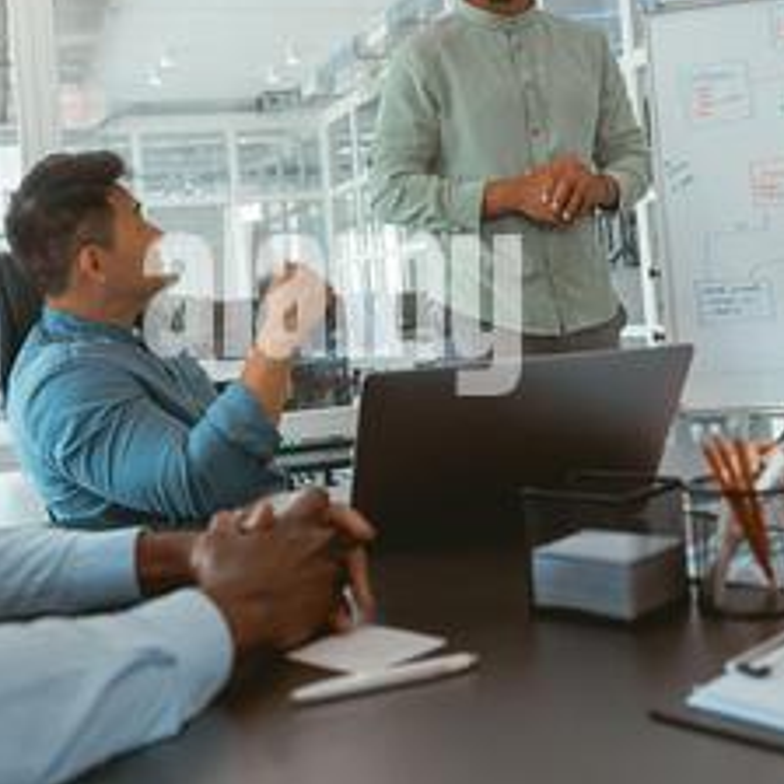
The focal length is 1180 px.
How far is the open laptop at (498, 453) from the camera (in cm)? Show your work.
Edge pixels: (353, 461), (671, 429)
Physical size: about 34.9 cm
Size in pixels = sqrt((671 - 353)^2 + (461 - 429)^2) = 320 px
Depth = focal length * physical size / size in pixels = 1180 * 34.9 / 320 = 128.7 cm
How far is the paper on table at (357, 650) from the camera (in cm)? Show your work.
Edge pixels: (292, 661), (442, 638)
Physical size: about 12.2 cm
Size in pixels = sqrt((442 - 292)^2 + (661 - 638)^2) = 152 px
Depth = focal length * physical size / size in pixels = 1180 * 12.2 / 152 = 94.7 cm
